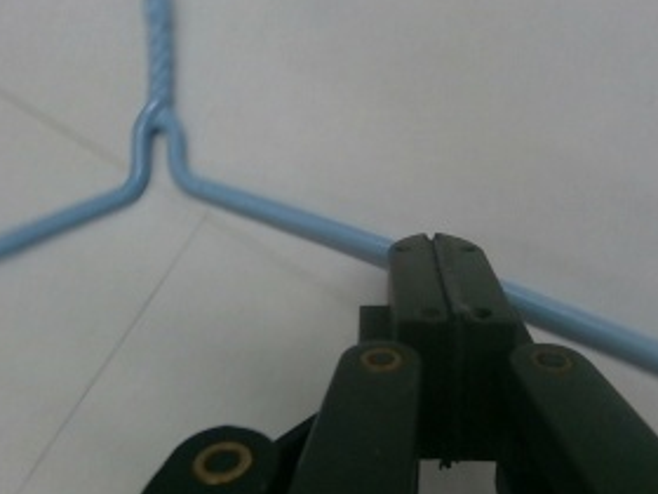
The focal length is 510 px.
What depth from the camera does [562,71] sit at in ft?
0.392

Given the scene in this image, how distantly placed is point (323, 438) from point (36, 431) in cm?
9.7

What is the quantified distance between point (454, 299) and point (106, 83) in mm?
113

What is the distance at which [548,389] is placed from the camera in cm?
6.0

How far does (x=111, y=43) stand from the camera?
0.144 metres

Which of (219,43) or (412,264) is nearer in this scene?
(412,264)

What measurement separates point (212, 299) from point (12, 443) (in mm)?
55

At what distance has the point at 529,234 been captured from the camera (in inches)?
4.40

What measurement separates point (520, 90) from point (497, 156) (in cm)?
1.8

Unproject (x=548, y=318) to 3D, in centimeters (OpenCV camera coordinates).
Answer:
(4.8, 1.6, 10.7)

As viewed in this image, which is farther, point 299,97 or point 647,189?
point 299,97

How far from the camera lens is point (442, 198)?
0.117 metres

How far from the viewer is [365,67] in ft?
0.424

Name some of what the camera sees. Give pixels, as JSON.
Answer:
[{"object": "wire", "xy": [266, 208]}]

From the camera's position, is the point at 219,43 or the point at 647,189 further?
the point at 219,43

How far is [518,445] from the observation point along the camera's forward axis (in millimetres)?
65

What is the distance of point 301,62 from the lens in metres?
0.133

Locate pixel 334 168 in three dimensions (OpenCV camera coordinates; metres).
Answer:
(0.002, -0.019, 0.124)
